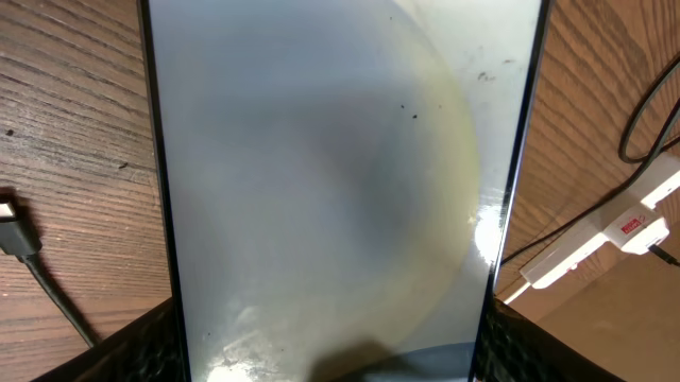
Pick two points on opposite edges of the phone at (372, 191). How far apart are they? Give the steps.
Physical span ≈ 7.0 cm
Opposite edges: (160, 191), (513, 191)
Span in pixels = 513 − 160 = 353 px
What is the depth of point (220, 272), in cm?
7.2
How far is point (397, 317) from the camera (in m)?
0.079
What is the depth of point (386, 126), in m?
0.064
